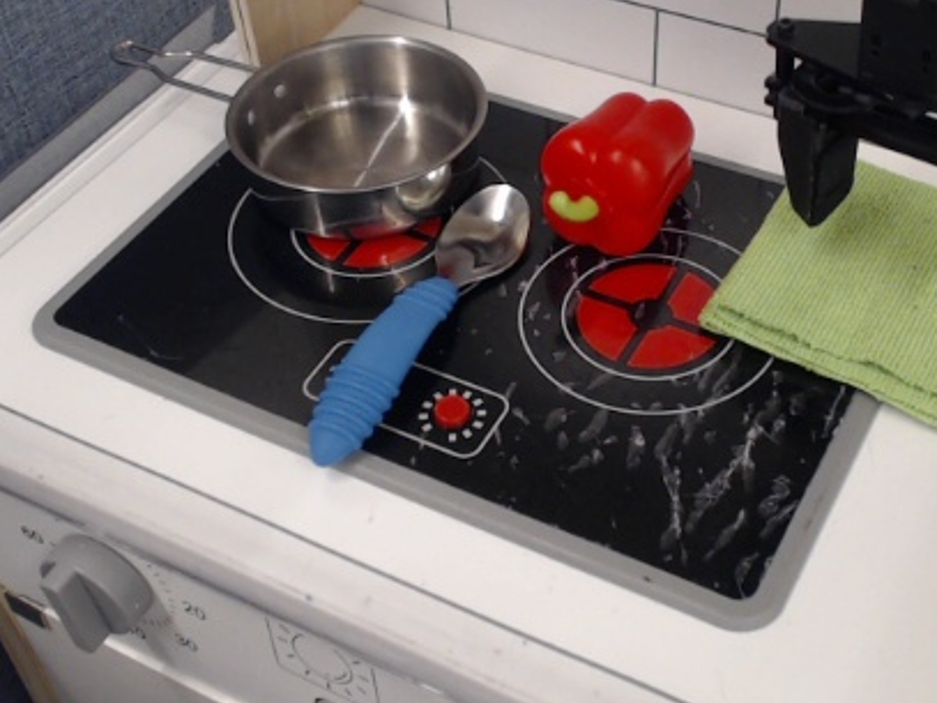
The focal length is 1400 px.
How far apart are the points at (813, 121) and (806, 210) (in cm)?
4.0
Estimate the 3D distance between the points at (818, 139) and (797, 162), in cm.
1.2
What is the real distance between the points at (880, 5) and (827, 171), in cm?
7.8
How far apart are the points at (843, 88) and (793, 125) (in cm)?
2.0
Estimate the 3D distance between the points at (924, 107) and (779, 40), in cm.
5.5
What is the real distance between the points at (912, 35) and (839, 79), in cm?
5.3
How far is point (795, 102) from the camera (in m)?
0.448
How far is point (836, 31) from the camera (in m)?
0.444
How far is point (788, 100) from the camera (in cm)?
44.9
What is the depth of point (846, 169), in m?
0.484
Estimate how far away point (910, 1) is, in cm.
39.7
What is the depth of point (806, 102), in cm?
44.6
